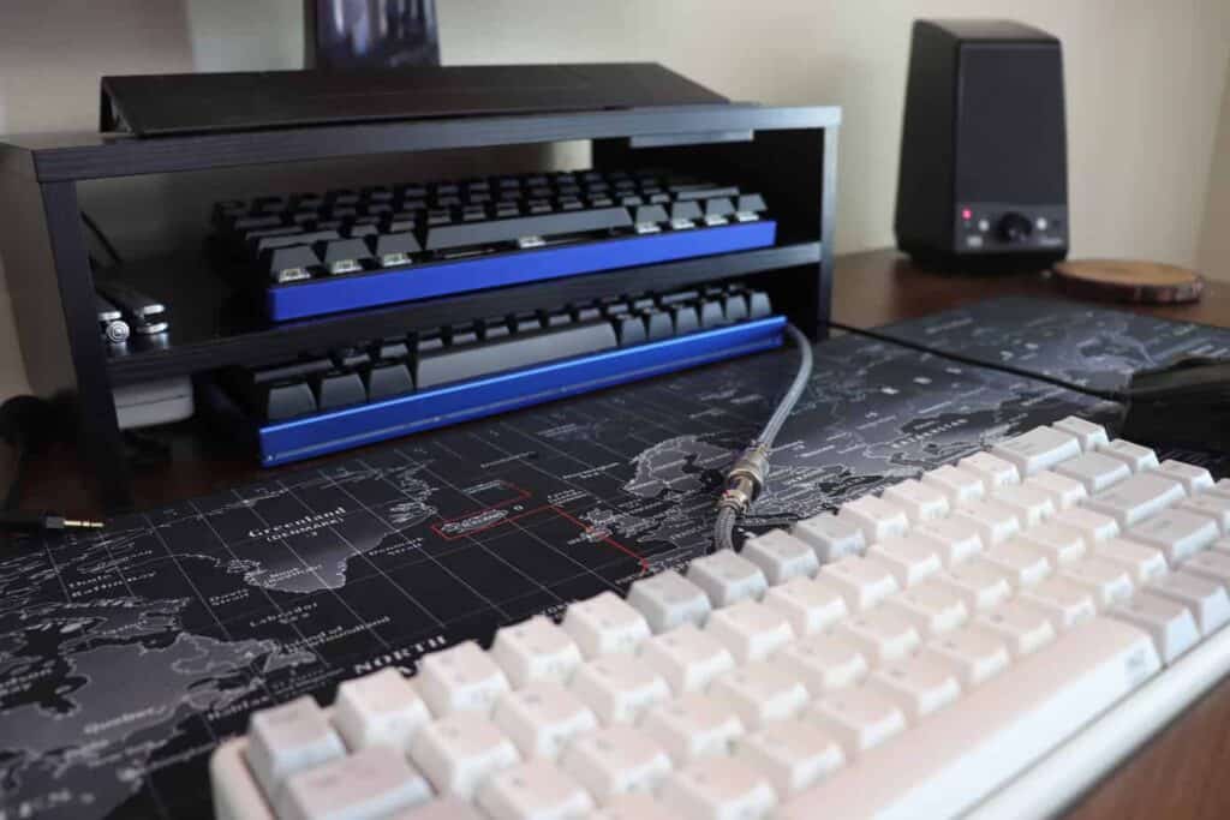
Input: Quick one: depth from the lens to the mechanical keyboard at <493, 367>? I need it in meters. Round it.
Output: 0.74 m
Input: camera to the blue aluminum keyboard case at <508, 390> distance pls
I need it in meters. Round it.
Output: 0.74 m
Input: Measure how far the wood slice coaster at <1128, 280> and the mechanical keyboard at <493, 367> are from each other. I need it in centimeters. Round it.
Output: 48 cm
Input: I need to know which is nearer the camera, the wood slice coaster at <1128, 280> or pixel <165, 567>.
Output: Pixel <165, 567>
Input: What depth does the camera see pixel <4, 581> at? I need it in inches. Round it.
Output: 23 in
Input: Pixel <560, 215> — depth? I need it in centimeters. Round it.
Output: 76 cm
